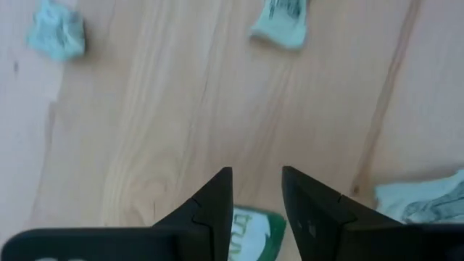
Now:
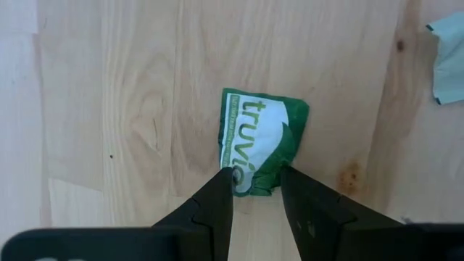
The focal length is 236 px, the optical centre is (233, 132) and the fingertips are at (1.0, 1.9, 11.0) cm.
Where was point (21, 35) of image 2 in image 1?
[41, 100]
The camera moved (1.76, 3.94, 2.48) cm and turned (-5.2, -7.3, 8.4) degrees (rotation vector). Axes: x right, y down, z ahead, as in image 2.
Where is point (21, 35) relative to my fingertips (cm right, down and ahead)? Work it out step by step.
In image 1: (41, 100)
Lens distortion: small
Corrected for the turn = (41, 100) rotated by (5.2, 7.3, -8.4) degrees = (81, 106)
Shift in y = 106 - 35 = 71 px
Pixels from centre = 106 - 132 = -26 px
Depth = (focal length * move down - pixels from centre * move ahead) / shift = (236 * 3.94 - (-26) * 2.48) / 71 = (929.84 - (-64.48)) / 71 = 994.32 / 71 = 14.0 cm
Right of the camera ≈ -12.8 cm
Down from the camera ≈ -5.8 cm
From the fingertips = (right, down, depth) - fingertips = (-12.8, -5.8, 14.0) - (1.0, 1.9, 11.0) = (-13.8, -7.7, 3.0) cm
Between the fingers? no
